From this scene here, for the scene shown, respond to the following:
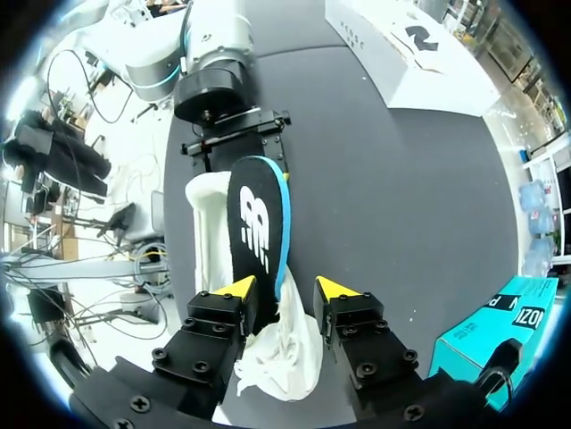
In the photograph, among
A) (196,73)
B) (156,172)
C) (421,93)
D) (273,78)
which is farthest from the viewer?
(156,172)

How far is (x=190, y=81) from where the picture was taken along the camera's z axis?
0.123 meters

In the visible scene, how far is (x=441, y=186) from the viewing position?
0.214m

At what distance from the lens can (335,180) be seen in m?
0.237

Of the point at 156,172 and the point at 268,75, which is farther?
the point at 156,172

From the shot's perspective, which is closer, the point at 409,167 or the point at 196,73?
the point at 196,73

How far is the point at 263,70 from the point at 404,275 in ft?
1.364

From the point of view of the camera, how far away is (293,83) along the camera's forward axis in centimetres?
27.2

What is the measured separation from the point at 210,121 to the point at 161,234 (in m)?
0.889

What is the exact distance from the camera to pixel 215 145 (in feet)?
0.745

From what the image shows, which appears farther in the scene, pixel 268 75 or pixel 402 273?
pixel 268 75

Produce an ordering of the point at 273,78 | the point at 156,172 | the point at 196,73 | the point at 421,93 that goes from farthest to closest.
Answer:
the point at 156,172
the point at 273,78
the point at 421,93
the point at 196,73

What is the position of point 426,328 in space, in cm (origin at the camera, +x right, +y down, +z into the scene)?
(20.9, 17.7, 18.3)

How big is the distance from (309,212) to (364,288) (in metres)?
0.122

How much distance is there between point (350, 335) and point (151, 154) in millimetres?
1751

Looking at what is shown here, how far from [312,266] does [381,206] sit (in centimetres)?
11.7

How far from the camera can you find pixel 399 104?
0.230m

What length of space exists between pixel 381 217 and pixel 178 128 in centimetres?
37.2

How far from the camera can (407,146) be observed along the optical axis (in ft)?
0.755

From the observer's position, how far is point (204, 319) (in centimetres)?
7.7

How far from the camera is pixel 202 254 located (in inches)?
6.15

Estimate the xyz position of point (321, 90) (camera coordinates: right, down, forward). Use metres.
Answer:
(0.057, -0.197, 0.263)

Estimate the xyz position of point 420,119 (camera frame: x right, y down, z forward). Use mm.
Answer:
(226, -154, 233)
